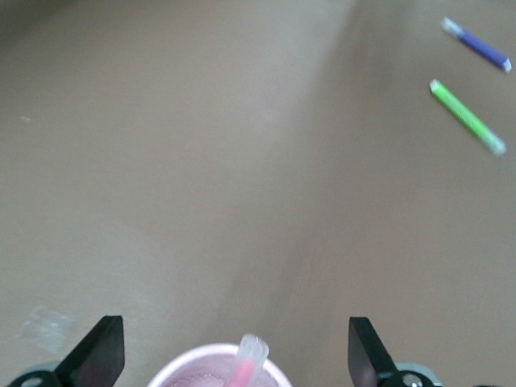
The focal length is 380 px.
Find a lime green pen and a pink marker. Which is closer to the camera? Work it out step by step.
Lime green pen: at (441, 93), depth ≈ 53.5 cm
Pink marker: at (251, 357), depth ≈ 20.3 cm
Compare the depths: 20.3 < 53.5
Closer: pink marker
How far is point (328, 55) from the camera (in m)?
0.529
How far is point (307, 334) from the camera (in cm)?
31.7
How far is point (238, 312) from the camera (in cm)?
31.1
